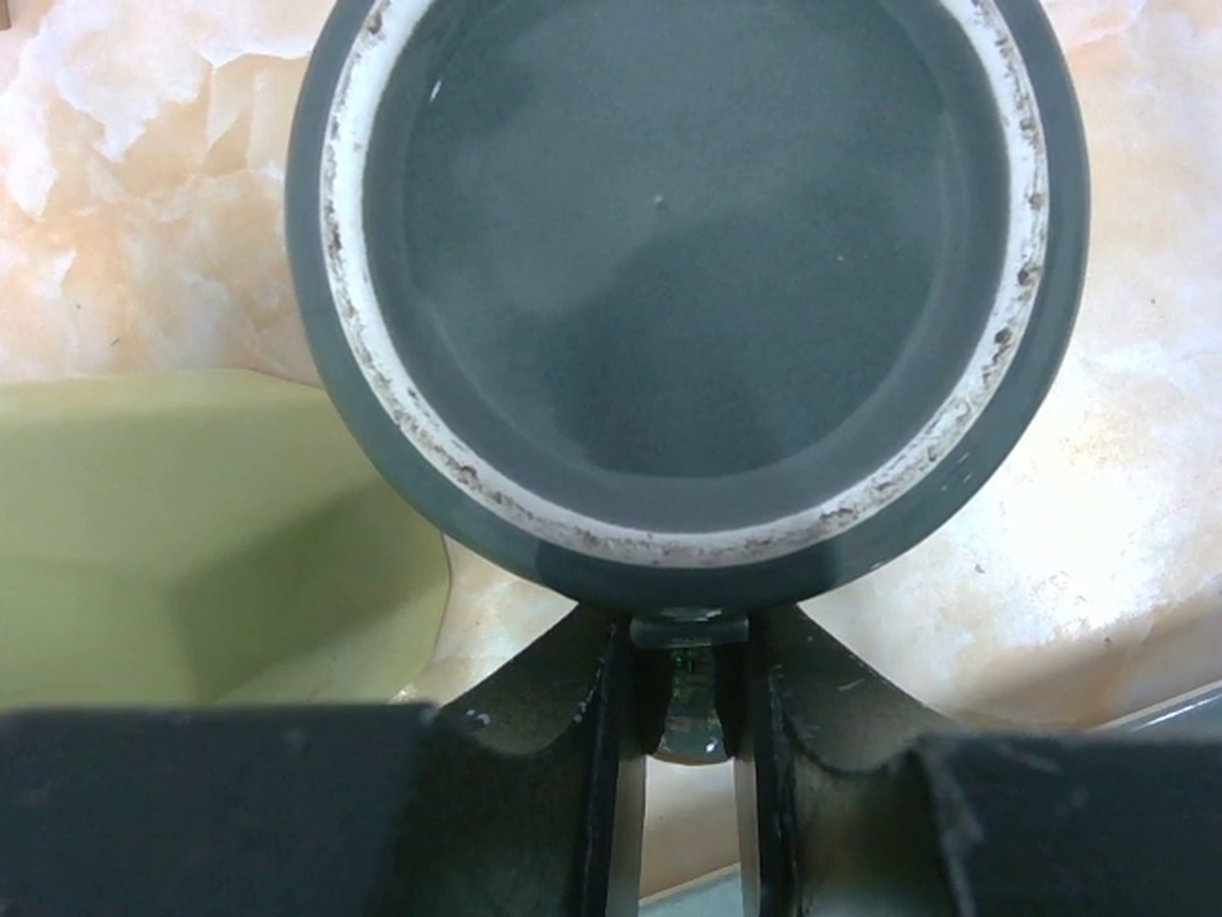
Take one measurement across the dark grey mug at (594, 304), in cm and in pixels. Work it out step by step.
True size ~ 8.6 cm
Opposite edges: (300, 304), (1075, 304)
Size in the image = 1075 - 300 = 775 px
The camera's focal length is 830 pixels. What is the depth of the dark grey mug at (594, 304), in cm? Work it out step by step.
Distance from the camera = focal length * true size / size in the image = 830 * 8.6 / 775 = 9.2 cm
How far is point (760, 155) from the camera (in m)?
0.096
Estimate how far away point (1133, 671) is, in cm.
17.2
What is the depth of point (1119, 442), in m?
0.167
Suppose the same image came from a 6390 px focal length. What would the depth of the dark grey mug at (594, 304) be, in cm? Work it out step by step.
Distance from the camera = focal length * true size / size in the image = 6390 * 8.6 / 775 = 70.9 cm
